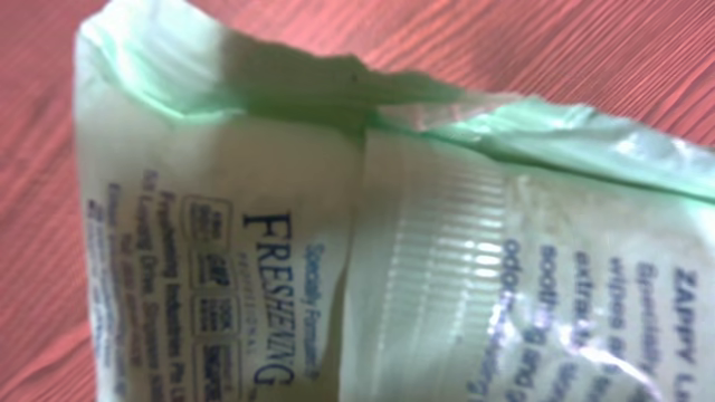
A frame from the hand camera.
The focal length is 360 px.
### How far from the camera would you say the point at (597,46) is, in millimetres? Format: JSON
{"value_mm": 253}

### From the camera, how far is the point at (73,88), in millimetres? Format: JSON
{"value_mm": 233}

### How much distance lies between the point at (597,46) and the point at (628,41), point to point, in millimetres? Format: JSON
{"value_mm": 23}

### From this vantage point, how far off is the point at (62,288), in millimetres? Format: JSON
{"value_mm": 245}

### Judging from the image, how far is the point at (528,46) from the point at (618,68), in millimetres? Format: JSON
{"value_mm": 68}

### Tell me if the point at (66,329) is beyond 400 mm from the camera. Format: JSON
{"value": false}

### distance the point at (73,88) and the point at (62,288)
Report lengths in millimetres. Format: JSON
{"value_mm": 134}

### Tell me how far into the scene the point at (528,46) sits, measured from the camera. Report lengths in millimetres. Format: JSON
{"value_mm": 250}

